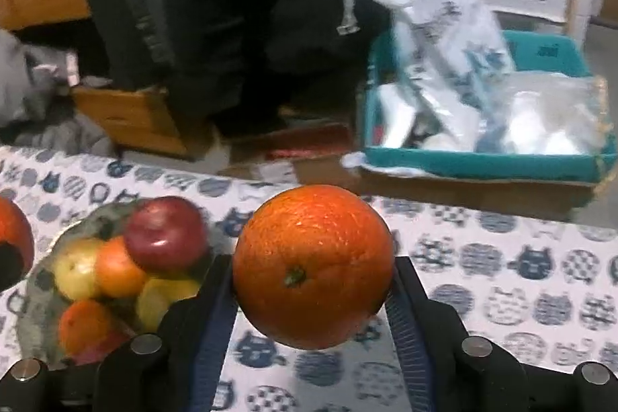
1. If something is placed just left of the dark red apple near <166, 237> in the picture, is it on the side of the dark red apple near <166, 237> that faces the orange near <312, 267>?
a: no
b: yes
a
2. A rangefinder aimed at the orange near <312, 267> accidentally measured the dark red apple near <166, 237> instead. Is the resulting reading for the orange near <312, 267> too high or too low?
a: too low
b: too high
b
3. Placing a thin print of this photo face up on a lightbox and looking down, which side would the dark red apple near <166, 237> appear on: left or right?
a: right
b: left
b
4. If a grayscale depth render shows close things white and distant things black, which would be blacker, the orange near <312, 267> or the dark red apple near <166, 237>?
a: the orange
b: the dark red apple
b
